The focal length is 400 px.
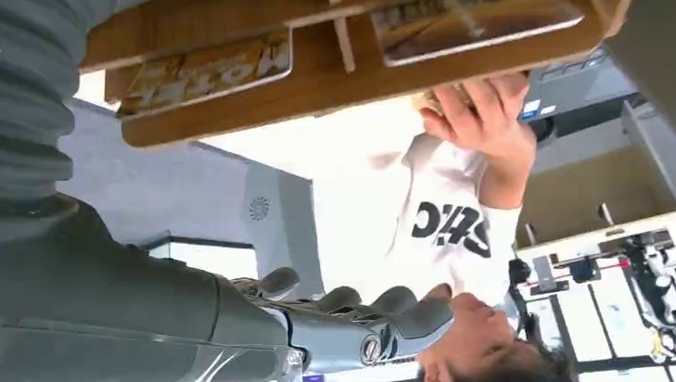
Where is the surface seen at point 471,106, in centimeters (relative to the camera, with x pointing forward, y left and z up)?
(40.2, -13.4, 8.5)

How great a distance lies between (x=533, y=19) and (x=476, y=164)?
25.76 inches

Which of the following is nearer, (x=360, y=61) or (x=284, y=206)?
(x=360, y=61)

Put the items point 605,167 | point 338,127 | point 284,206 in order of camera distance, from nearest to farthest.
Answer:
point 338,127 → point 284,206 → point 605,167

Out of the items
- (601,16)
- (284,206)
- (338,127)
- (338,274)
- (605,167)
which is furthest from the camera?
(605,167)

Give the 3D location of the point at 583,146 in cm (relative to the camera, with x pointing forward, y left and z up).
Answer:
(261.7, -162.7, 29.2)

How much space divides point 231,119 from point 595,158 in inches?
116.26

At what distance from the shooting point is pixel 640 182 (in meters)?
2.376

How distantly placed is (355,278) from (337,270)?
3.3cm

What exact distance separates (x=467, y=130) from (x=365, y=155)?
0.607 ft

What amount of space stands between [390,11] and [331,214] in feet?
1.638

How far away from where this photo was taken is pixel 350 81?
161 millimetres

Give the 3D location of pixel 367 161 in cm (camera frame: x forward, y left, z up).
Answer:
(58.1, -4.3, 4.2)

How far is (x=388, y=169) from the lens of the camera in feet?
1.934

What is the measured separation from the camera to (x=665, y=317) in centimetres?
312.6

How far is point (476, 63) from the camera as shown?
0.153m

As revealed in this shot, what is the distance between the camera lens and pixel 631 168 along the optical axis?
7.954 feet

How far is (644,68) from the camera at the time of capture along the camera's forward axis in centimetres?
20.8

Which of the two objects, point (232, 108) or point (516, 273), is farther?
point (516, 273)

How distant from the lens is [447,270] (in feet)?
2.406

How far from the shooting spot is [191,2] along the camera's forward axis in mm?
149

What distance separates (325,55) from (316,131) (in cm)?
31.3

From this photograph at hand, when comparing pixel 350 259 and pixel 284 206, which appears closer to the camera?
pixel 350 259
